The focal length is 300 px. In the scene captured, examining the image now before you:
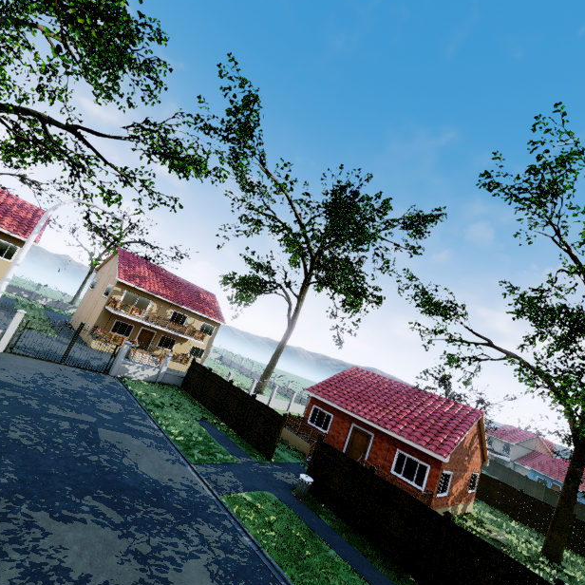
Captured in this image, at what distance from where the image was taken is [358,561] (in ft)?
35.2

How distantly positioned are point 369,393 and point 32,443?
1968 centimetres

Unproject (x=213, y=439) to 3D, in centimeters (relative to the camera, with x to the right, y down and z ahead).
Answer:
(-439, 813, 1678)

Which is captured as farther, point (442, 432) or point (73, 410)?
point (442, 432)

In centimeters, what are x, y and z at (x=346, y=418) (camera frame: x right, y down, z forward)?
(380, 895, 2160)

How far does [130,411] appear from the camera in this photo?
53.3 ft

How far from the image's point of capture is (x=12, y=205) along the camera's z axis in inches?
1044

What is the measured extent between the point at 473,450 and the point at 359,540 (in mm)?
13589

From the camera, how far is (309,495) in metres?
14.4

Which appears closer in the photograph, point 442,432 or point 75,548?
point 75,548

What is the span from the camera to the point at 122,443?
1246 centimetres

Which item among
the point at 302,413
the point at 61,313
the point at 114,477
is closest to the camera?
the point at 114,477

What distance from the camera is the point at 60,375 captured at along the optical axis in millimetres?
17314

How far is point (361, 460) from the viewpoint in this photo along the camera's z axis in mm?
17873

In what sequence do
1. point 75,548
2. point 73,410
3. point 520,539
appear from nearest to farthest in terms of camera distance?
point 75,548, point 73,410, point 520,539

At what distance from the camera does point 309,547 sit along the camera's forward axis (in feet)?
34.1

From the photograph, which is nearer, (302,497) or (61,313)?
(302,497)

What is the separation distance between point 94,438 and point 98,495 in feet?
12.4

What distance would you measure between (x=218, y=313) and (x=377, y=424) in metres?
25.2

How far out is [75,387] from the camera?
1639cm

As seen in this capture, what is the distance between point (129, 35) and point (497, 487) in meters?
41.0

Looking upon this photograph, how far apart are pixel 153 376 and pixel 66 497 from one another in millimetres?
15870

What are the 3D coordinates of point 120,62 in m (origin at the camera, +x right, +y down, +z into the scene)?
(-8.09, -10.79, 14.19)
